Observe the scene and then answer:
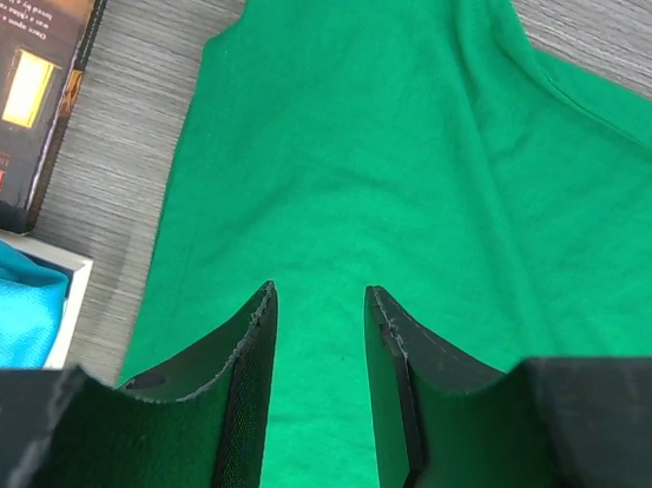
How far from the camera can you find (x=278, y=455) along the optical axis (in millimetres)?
313

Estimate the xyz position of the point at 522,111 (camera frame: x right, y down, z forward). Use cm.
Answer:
(11.2, -7.5, 25.9)

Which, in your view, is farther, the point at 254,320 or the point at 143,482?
the point at 254,320

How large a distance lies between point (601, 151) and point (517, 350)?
134mm

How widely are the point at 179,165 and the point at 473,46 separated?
174 millimetres

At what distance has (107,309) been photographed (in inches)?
11.07

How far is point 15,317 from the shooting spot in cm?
22.1

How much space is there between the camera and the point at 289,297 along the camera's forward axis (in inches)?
11.15

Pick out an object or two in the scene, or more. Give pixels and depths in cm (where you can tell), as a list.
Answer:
- white tray [72,292]
- dark-covered book [21,80]: 23.1 cm

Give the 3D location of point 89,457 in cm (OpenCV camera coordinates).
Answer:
(-1.9, 1.7, 3.7)

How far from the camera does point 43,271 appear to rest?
0.751 feet

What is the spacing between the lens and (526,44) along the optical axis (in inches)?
9.57

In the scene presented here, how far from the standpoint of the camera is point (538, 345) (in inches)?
11.68

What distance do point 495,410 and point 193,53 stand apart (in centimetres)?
24.8

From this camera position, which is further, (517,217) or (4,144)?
(517,217)

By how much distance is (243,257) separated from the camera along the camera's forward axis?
275mm

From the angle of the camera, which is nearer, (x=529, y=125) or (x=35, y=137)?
(x=35, y=137)

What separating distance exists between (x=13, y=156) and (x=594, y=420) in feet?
0.93
